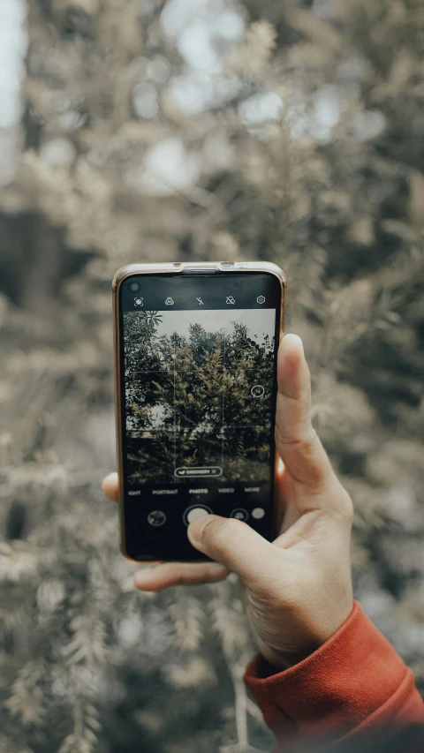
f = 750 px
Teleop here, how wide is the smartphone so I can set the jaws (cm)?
8.1 centimetres
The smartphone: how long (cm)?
15.2 centimetres
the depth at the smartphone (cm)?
38.6 centimetres
